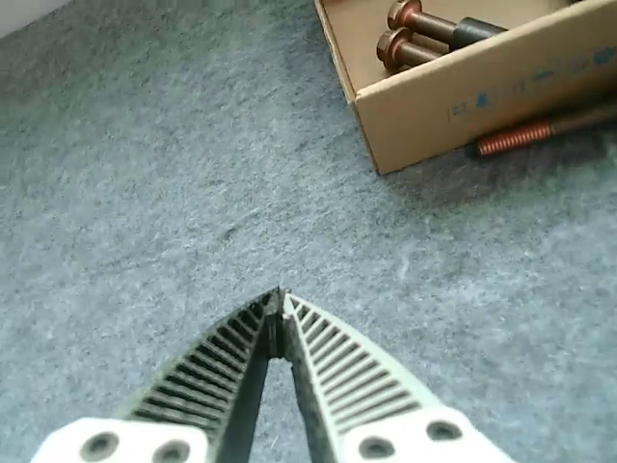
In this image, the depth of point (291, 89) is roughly 25.2 cm.
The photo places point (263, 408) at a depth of 17.8 cm.
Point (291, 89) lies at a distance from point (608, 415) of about 21.0 cm.
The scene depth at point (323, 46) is 25.8 cm.
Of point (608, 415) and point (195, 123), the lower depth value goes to point (608, 415).
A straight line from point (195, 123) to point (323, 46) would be 9.1 cm long.
